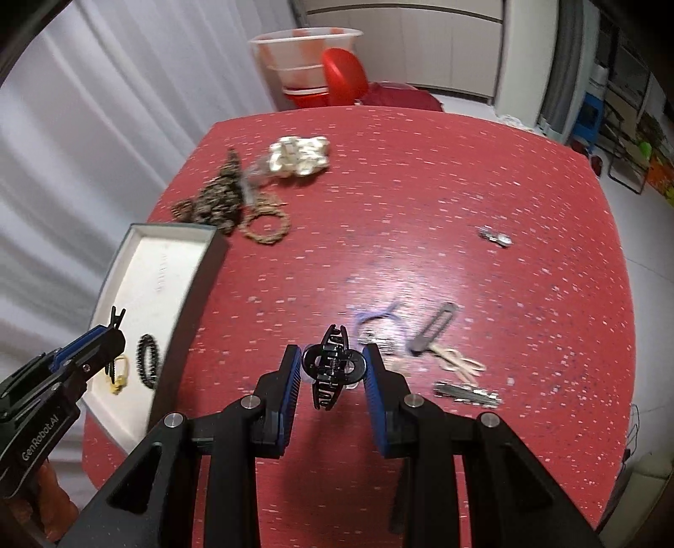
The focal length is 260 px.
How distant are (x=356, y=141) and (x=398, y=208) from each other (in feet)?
0.457

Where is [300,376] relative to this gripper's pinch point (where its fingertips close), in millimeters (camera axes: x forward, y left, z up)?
(-23, 14, -1)

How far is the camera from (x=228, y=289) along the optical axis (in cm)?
26.9

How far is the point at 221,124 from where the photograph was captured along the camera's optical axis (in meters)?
0.445

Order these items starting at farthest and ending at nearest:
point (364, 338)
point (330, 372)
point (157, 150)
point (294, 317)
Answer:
point (157, 150)
point (294, 317)
point (364, 338)
point (330, 372)

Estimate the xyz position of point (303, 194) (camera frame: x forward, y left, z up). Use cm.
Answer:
(29.9, 3.2, 11.3)

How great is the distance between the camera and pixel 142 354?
0.250m

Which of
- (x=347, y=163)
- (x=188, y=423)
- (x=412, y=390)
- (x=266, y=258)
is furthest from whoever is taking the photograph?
(x=347, y=163)

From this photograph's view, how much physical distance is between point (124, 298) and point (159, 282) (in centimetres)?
8.8

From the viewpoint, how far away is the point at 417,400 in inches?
2.89

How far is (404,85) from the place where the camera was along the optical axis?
1.125 meters

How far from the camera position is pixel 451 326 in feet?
0.680

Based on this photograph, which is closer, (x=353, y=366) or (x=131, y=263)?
(x=353, y=366)

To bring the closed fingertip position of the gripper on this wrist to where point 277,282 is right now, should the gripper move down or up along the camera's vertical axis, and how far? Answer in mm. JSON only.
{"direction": "up", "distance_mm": 42}

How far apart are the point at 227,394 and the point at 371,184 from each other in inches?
10.91

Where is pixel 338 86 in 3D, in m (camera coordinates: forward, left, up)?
(0.580, -0.026, 0.577)

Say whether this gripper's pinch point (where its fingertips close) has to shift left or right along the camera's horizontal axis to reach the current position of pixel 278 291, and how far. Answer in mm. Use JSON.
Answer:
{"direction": "left", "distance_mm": 52}

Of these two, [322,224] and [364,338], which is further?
[322,224]

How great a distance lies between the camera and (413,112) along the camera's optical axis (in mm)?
337

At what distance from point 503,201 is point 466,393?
21.8cm

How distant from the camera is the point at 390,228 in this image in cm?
25.7

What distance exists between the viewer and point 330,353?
11.0cm

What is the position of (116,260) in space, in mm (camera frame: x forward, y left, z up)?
(305, 336, 42)

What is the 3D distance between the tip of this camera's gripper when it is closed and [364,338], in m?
0.094

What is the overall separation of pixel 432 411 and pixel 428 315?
159 mm

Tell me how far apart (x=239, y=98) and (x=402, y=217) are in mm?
856

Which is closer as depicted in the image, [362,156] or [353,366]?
[353,366]
